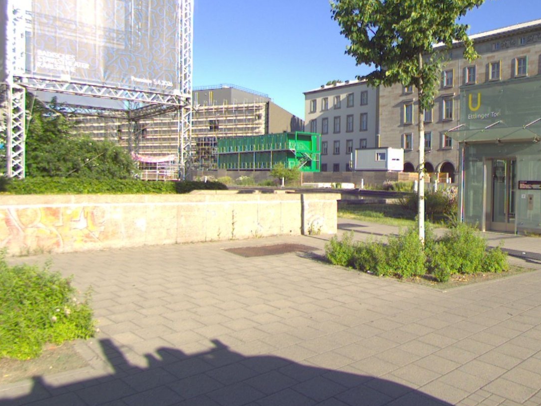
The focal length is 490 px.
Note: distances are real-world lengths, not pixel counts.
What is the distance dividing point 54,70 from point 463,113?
1197 centimetres

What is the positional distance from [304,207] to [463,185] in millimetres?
5866

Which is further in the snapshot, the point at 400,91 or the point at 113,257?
the point at 400,91

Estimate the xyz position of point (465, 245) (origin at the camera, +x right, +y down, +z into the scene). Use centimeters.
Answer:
(304, 64, 740)

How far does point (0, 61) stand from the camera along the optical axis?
15.6m

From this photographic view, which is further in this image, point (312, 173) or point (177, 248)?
point (312, 173)

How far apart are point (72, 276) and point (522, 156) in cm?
1166

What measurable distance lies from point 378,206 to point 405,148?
5483cm

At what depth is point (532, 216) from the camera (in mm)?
12827

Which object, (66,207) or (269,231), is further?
(269,231)

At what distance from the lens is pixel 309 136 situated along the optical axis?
258 ft

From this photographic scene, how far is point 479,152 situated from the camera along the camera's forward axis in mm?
14116

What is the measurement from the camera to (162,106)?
62.5 feet

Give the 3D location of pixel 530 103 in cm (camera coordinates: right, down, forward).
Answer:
(716, -263, 1274)

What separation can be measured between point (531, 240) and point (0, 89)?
15403 millimetres

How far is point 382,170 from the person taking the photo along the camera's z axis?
59886 mm

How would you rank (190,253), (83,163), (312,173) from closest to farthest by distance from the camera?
(190,253) < (83,163) < (312,173)

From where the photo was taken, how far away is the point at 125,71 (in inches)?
620

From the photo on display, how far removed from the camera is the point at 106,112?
812 inches

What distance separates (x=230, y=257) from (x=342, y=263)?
5.97 feet

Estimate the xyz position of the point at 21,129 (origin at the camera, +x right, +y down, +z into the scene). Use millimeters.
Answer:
(-6646, -1931, 14263)

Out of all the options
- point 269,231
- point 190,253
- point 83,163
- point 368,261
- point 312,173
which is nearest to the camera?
point 368,261

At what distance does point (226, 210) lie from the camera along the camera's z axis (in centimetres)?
1037
